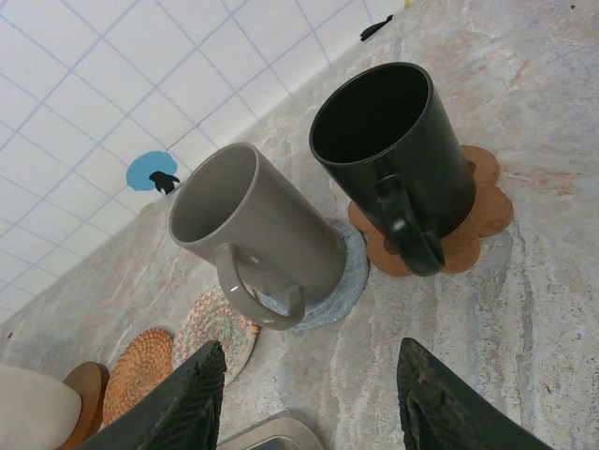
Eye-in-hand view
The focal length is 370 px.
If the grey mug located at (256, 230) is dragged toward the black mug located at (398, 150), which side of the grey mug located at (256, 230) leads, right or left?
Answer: right
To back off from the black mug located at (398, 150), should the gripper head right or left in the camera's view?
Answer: left
